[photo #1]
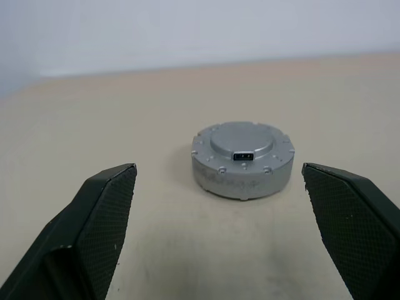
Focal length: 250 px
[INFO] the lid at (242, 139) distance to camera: 19.8 cm.
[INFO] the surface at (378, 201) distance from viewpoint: 6.6 cm.
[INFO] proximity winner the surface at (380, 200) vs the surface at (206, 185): The surface at (380, 200).
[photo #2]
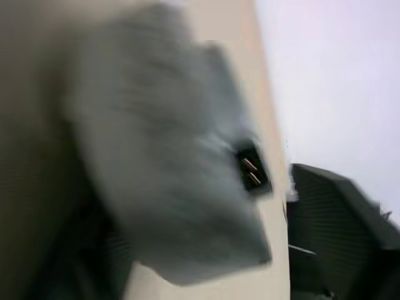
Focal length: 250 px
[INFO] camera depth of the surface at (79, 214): 7.1 cm.
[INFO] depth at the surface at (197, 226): 6.6 cm.
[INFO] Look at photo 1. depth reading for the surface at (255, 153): 18.3 cm.
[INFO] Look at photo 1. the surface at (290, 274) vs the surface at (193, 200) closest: The surface at (290, 274).
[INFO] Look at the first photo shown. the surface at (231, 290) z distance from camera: 13.3 cm.
